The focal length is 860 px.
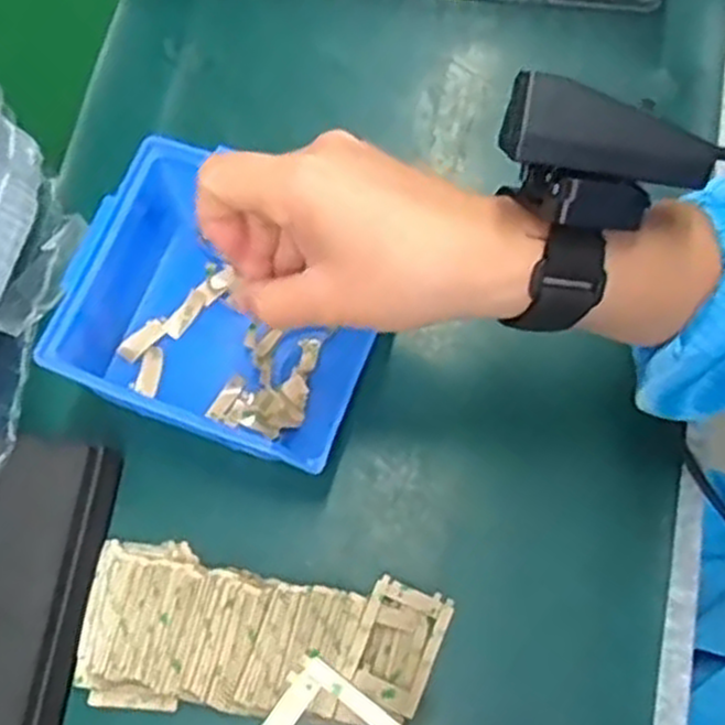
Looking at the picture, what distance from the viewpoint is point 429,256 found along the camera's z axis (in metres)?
0.307

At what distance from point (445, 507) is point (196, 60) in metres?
0.289

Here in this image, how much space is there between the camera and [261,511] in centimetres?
41.7

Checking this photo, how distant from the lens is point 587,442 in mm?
425

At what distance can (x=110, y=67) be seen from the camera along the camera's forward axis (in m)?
0.495

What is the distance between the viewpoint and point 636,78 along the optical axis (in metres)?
0.484

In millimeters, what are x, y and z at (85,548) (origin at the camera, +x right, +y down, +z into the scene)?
(-125, 84, 389)

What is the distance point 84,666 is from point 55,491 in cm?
8.0

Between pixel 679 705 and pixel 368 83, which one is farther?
pixel 368 83

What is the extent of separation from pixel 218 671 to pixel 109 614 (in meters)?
0.057

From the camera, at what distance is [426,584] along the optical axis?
1.326 ft

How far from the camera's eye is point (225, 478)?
422mm

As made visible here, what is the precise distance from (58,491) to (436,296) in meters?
0.197

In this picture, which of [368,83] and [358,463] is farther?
[368,83]

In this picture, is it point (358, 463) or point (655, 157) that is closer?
point (655, 157)

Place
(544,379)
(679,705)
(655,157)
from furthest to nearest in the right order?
(544,379) > (679,705) > (655,157)

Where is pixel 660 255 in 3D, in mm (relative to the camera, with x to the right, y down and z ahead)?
(109, -39, 312)

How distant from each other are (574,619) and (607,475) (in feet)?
0.235

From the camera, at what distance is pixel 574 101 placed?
0.291 m

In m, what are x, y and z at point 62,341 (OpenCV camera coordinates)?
(-0.132, -0.009, 0.380)

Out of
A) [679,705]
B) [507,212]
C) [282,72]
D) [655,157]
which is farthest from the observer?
[282,72]

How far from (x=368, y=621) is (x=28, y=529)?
15.7 centimetres

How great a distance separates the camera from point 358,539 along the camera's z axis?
409 mm
